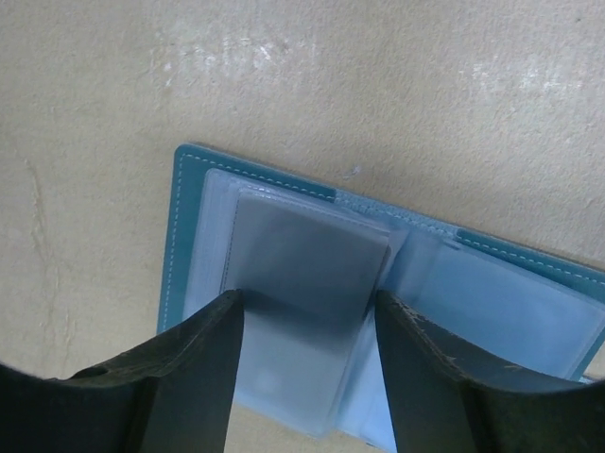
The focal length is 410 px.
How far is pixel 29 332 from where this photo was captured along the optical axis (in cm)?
20.6

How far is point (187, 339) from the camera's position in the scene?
95 millimetres

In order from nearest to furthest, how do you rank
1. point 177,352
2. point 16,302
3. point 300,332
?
1. point 177,352
2. point 300,332
3. point 16,302

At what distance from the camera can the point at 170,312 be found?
6.81 inches

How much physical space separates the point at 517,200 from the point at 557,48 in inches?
1.78

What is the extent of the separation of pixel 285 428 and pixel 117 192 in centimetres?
12.9

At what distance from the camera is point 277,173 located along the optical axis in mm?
143

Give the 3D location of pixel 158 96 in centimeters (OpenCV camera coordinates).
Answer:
(-5.1, -4.6, 14.7)

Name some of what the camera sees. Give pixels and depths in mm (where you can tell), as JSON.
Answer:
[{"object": "silvery-grey card", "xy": [307, 260], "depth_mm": 143}, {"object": "card holder", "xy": [182, 202], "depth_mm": 152}, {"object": "clear sleeve", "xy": [511, 302]}]

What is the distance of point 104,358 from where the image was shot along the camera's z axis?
0.656ft

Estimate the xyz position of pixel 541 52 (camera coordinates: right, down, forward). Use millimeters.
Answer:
(68, -50, 115)

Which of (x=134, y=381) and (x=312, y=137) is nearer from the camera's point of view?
(x=134, y=381)

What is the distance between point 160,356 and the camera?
0.275 ft

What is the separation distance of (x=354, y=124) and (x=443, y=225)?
45mm

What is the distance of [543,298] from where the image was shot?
12.7 cm

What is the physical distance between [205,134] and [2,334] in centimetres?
16.1

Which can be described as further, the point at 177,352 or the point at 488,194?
the point at 488,194

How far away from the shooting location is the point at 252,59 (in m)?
0.14
